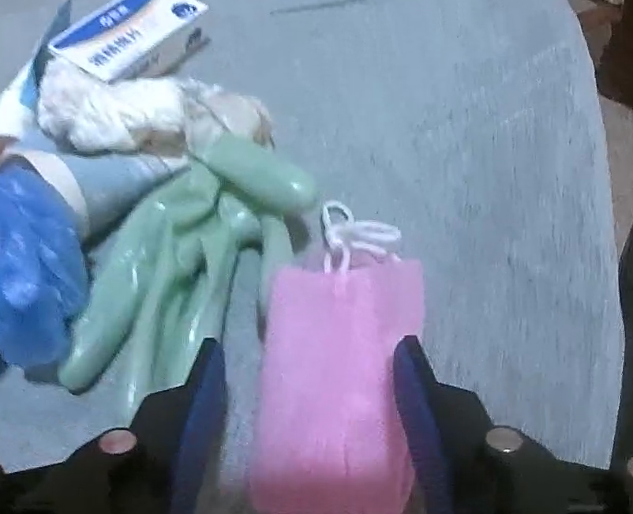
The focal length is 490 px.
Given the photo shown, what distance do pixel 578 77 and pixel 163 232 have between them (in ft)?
0.69

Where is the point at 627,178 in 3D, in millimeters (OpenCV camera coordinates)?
(689, -163, 906)

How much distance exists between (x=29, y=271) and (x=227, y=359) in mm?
70

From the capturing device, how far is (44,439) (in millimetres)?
138

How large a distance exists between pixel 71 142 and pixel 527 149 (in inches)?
7.75

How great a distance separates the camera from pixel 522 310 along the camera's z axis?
0.14 metres

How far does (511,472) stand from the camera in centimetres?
6.9

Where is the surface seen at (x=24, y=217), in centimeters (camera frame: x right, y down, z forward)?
(-9.7, -1.2, 14.1)

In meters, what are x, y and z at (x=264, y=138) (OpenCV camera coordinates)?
(-0.024, -0.055, 0.219)

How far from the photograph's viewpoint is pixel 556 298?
137 millimetres

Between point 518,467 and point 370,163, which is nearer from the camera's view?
point 518,467

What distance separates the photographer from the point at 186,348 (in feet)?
0.47

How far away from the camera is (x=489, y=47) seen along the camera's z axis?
275 millimetres

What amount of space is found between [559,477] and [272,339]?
86mm

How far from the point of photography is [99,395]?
0.489 ft

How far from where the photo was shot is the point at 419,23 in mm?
304

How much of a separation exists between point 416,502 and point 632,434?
0.195ft

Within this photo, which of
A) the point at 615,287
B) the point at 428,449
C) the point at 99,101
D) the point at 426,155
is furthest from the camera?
the point at 426,155

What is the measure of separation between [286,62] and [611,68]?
1178 mm

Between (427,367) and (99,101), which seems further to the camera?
(99,101)

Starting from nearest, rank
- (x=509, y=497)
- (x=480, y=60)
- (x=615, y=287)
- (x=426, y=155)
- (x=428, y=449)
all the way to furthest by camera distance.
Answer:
(x=509, y=497), (x=428, y=449), (x=615, y=287), (x=426, y=155), (x=480, y=60)

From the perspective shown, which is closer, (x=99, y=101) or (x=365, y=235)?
(x=365, y=235)

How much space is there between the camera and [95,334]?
0.15 meters
